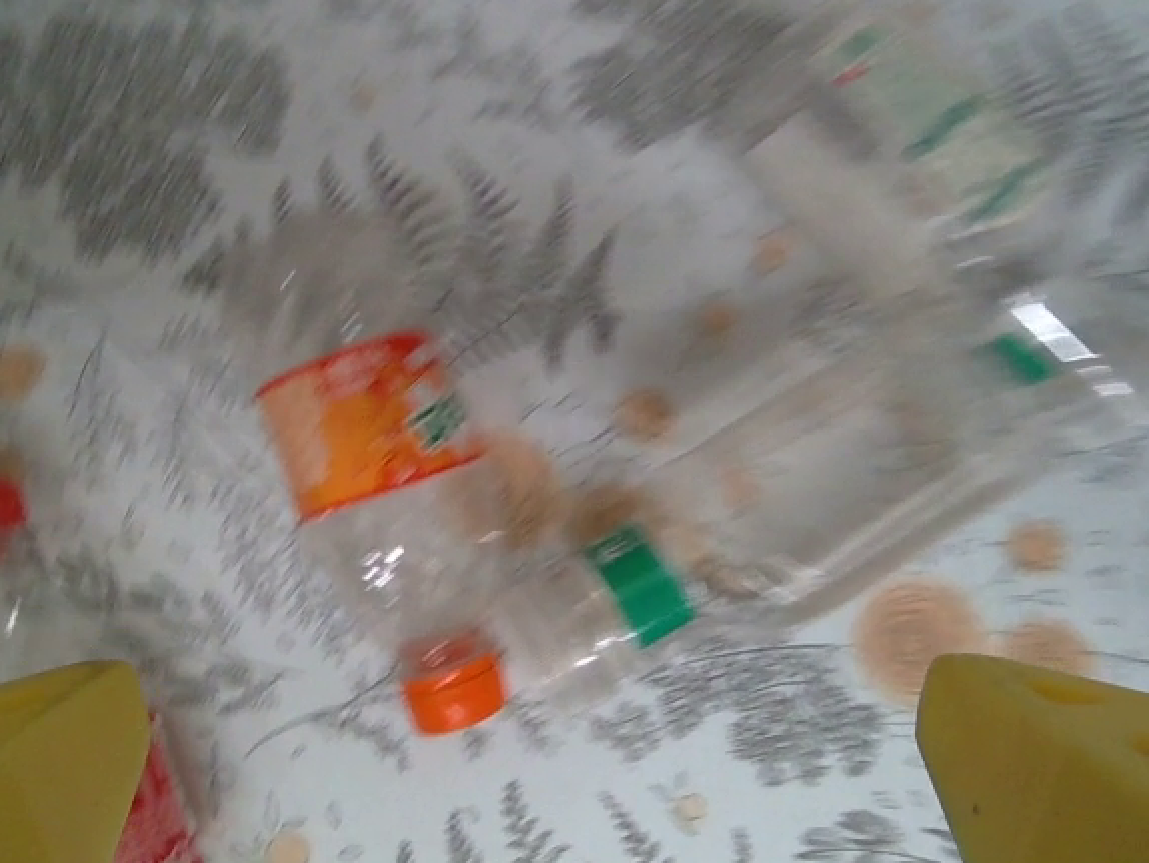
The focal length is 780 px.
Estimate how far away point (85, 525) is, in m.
0.260
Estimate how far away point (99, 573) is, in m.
0.256
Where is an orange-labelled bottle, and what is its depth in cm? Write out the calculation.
Position in the image: (369, 449)
Endpoints: (293, 499), (480, 440)
Apparent size = sqrt((480 - 293)**2 + (499 - 440)**2) = 196 px
Real size ~ 5.6 cm
Distance = focal length * real size / apparent size = 780 * 5.6 / 196 = 22.3 cm
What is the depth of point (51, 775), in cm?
7.6
